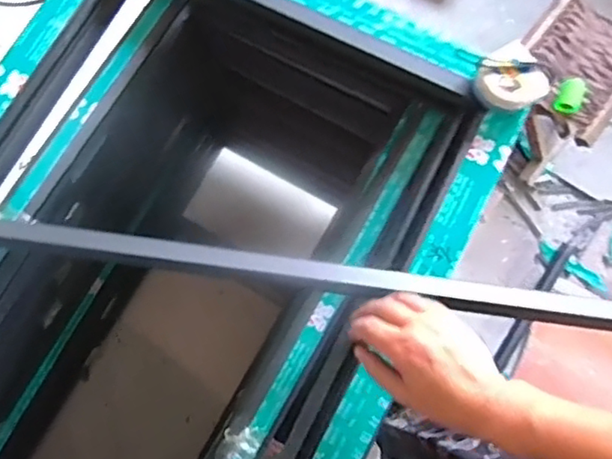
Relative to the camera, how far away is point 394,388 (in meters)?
0.535

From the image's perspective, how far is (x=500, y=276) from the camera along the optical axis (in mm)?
1582

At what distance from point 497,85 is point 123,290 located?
2.895 feet

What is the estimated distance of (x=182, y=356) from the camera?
136.6 cm

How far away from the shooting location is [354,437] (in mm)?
614

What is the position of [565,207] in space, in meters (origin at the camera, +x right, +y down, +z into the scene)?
(0.639, -0.061, 1.648)

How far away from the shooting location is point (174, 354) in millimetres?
1362

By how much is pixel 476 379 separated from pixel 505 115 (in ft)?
1.100

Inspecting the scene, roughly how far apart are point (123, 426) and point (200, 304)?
0.338 m

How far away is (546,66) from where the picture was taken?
1471mm

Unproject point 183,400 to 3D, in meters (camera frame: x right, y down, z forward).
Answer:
(-0.303, 0.415, 1.395)

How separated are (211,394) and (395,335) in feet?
3.181

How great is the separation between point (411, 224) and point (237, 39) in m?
0.441

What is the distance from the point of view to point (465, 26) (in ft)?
6.058

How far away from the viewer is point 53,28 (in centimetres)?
66.9

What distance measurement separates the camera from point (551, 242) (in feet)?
5.296

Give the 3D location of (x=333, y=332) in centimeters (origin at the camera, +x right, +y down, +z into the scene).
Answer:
(2.5, 11.8, 69.8)
